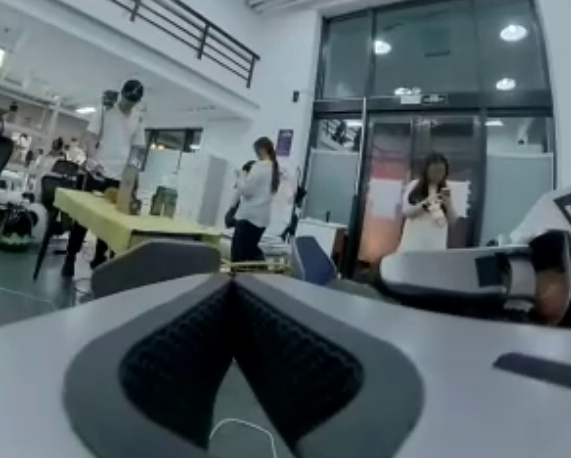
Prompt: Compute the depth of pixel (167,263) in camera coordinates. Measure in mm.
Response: 880 mm

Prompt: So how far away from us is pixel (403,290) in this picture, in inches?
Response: 7.3 in

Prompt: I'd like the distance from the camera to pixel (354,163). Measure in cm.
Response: 443.2 cm

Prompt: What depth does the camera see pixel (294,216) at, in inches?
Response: 173.4 in

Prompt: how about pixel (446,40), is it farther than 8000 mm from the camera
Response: no

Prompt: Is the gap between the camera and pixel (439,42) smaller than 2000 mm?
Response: no

